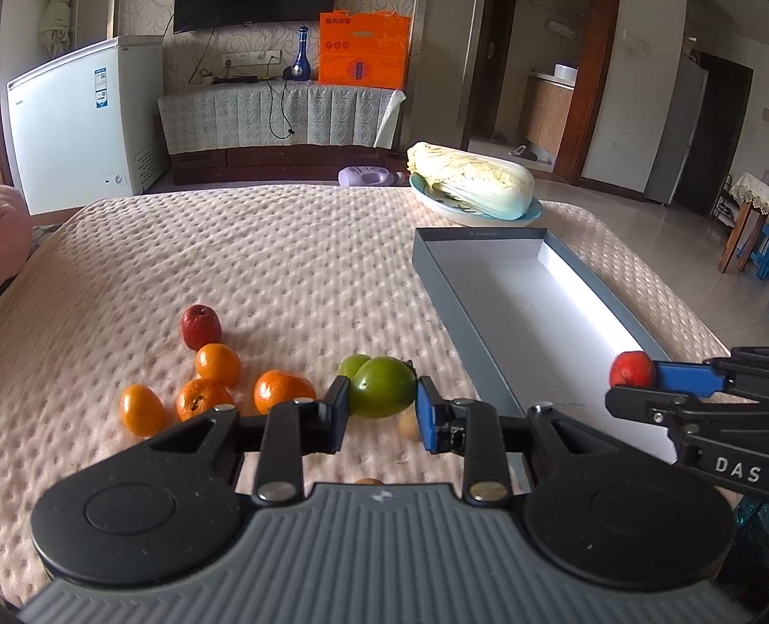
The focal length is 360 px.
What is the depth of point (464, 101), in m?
1.913
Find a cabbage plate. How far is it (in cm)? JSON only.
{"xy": [530, 213], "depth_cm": 48.0}
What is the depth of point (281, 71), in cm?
167.8
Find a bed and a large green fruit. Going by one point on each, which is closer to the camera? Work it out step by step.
Bed: at (289, 250), depth ≈ 38.5 cm
Large green fruit: at (381, 387), depth ≈ 14.0 cm
Depths: 14.0 < 38.5
Closer: large green fruit
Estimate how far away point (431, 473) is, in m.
0.204
